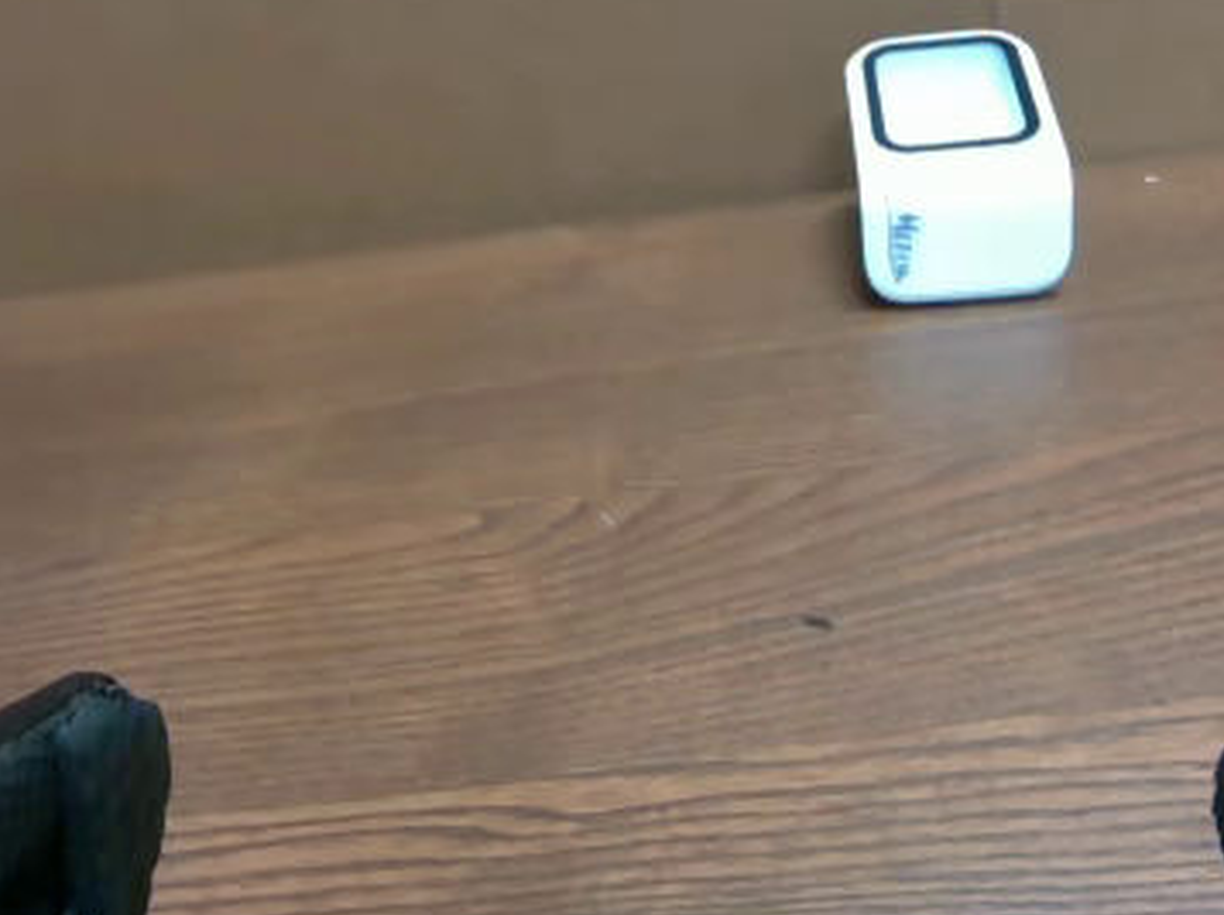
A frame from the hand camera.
Query: Would you mind estimating how wide the white scanner at pixel <965, 176> is (centimetres)?
Result: roughly 8.8 cm
Query: Depth estimate for the white scanner at pixel <965, 176>, please. Give it in centimetres.
Result: The white scanner at pixel <965, 176> sits about 47.4 cm away.
